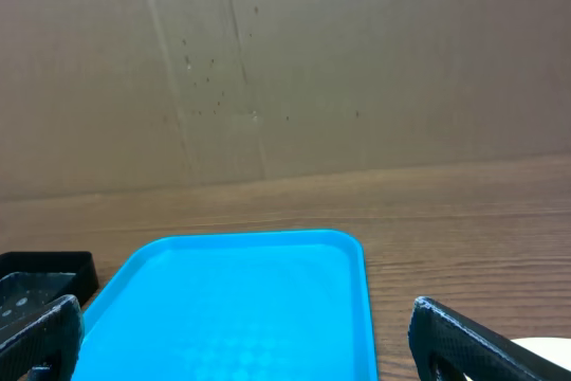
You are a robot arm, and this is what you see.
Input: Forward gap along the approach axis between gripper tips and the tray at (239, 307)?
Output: Roughly 7.8 in.
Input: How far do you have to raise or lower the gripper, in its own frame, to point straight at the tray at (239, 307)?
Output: Down by 7.3 in.
